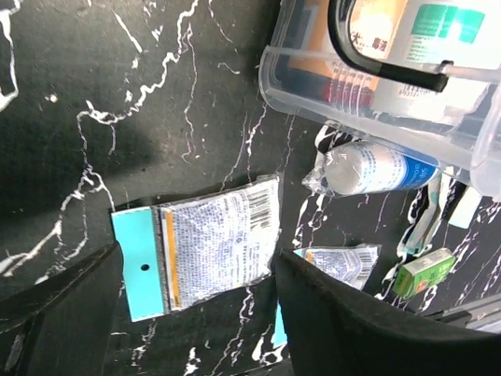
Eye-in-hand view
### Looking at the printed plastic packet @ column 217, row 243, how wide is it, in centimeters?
Roughly 7.5 centimeters

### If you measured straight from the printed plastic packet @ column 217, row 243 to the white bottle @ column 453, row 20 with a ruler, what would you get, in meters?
Roughly 0.162 meters

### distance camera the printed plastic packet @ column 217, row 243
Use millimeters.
Roughly 208 millimeters

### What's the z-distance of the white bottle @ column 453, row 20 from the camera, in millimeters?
Roughly 176 millimeters

